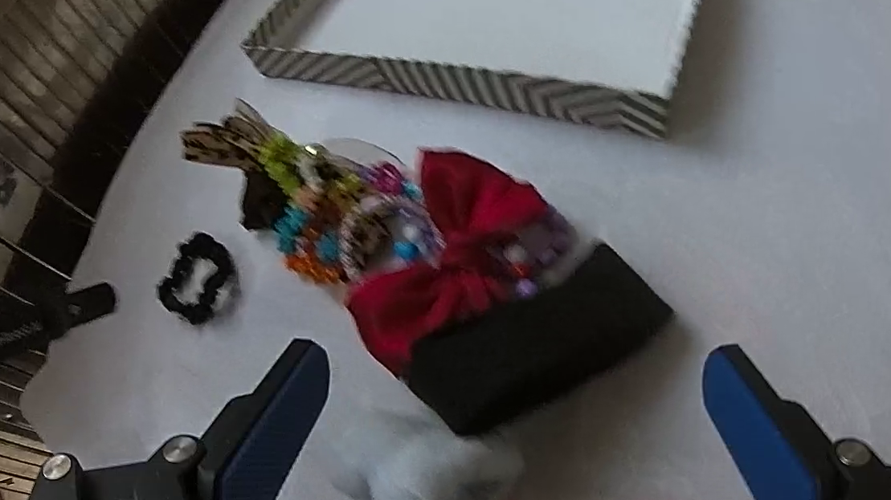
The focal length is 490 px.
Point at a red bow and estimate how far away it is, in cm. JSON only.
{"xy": [476, 206], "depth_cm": 23.3}
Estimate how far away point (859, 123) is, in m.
0.242
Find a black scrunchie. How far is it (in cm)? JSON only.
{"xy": [200, 245], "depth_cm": 28.6}
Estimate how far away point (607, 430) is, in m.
0.197
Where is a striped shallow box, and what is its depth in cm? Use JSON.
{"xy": [548, 97], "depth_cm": 26.6}
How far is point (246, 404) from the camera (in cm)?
8.0
